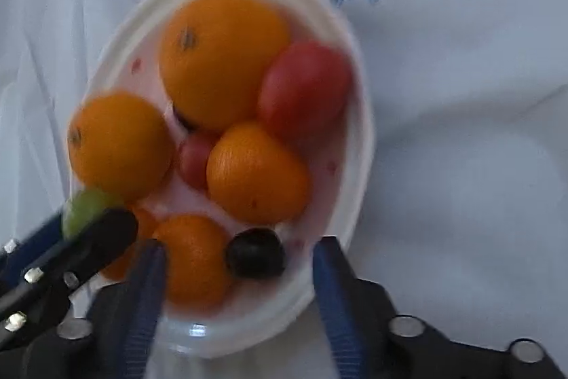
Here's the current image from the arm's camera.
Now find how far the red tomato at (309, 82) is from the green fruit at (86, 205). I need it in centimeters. 10.4 cm
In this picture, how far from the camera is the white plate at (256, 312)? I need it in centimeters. 16.5 cm
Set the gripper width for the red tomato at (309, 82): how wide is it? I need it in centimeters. 3.1 cm
